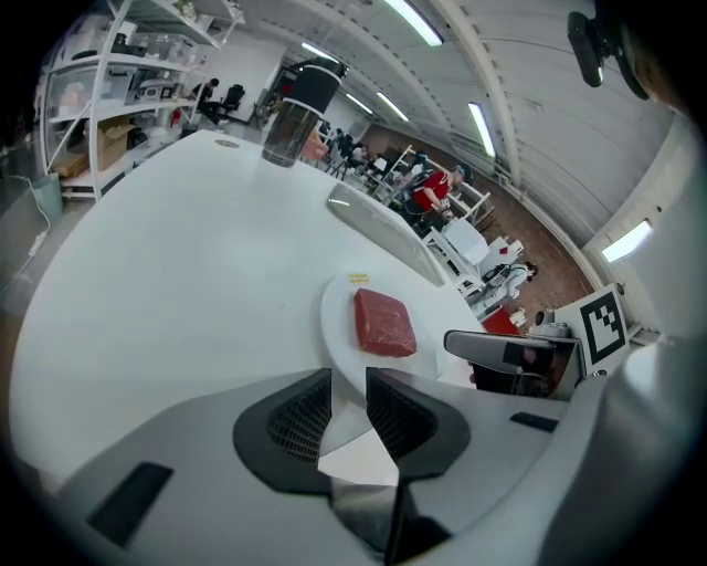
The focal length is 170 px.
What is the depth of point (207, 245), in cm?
11.6
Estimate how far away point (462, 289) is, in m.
1.65
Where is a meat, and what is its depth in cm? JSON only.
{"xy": [382, 322], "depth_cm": 15.5}
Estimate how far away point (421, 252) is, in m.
0.51
